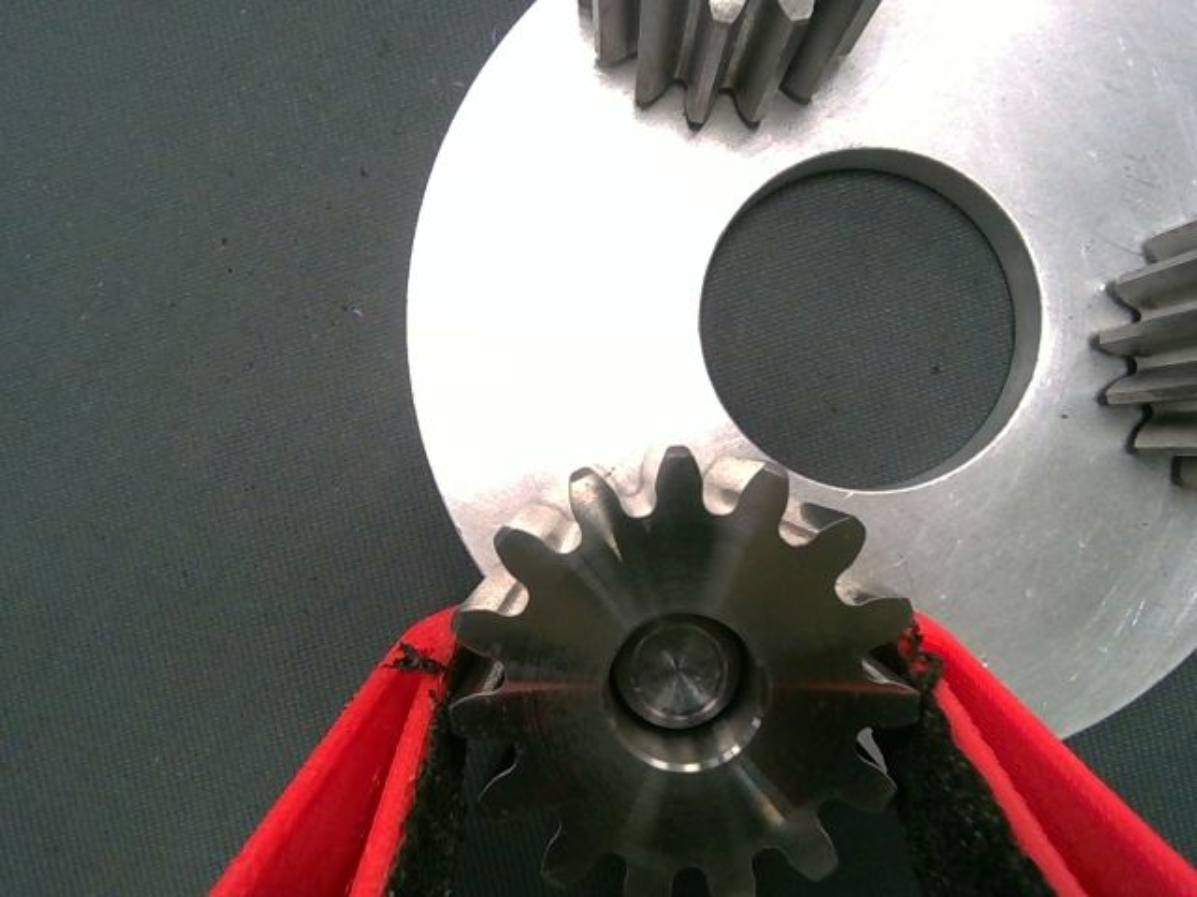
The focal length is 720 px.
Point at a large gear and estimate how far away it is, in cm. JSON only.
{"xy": [683, 701], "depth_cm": 7.4}
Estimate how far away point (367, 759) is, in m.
0.068
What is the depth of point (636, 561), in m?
0.072
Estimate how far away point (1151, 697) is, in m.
0.116
